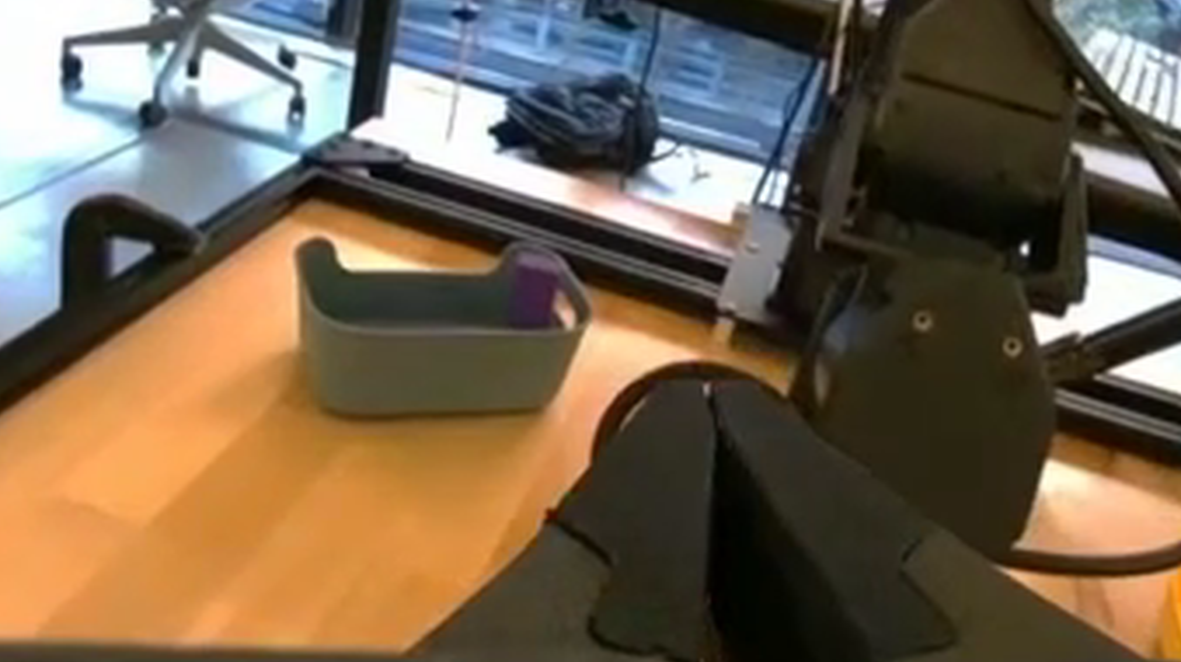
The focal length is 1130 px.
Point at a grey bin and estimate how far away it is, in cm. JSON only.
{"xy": [426, 343], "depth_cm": 57.5}
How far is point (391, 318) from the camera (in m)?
0.65
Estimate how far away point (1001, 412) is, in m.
0.32
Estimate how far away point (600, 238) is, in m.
0.82
